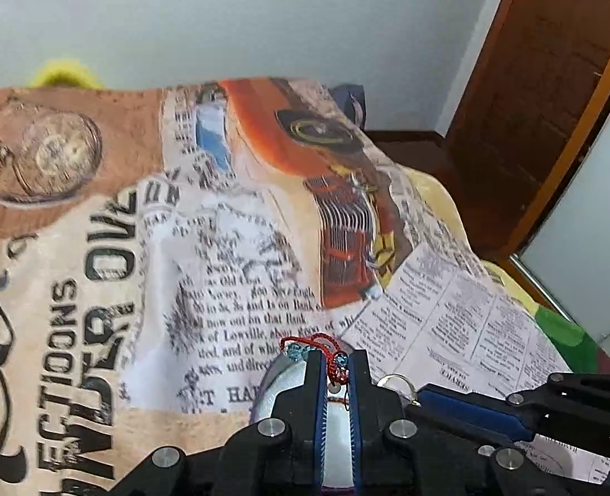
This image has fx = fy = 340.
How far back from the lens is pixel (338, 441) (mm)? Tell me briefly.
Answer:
Looking through the camera, pixel (338, 441) is about 155 mm away.
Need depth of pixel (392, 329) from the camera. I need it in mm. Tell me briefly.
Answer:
Judging by eye, pixel (392, 329) is 251 mm from the camera.
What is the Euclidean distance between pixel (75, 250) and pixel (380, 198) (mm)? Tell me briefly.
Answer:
As the crow flies, pixel (75, 250) to pixel (380, 198) is 329 mm.
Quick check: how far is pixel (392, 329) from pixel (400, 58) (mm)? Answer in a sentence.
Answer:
The actual distance between pixel (392, 329) and pixel (400, 58) is close to 1704 mm.
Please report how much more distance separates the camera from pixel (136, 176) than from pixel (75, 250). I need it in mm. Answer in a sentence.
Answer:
Taking pixel (75, 250) as the reference, pixel (136, 176) is farther away by 159 mm.
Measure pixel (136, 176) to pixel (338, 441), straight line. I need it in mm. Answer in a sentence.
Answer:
A string stretched from pixel (136, 176) to pixel (338, 441) would measure 366 mm.
